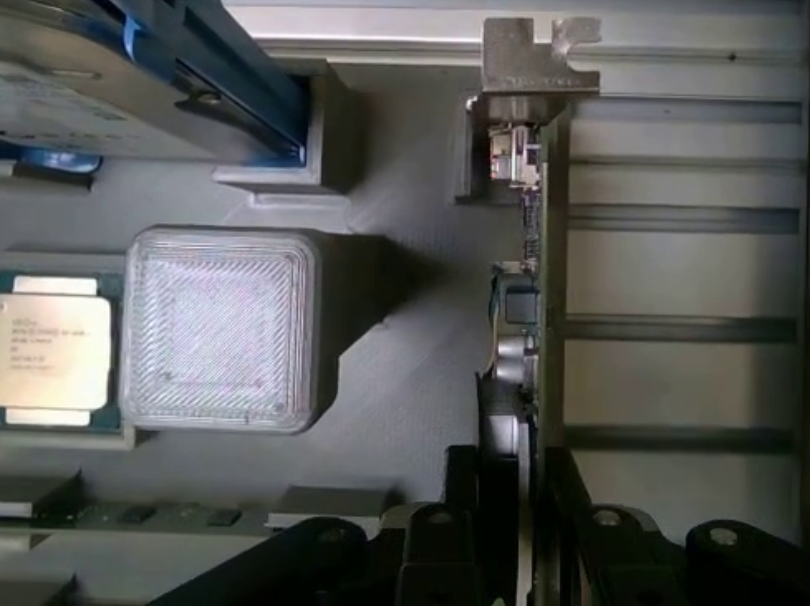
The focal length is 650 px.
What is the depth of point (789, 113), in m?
0.237
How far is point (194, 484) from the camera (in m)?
0.228
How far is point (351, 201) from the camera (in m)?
0.233
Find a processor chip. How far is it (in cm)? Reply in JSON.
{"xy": [48, 348], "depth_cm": 21.6}
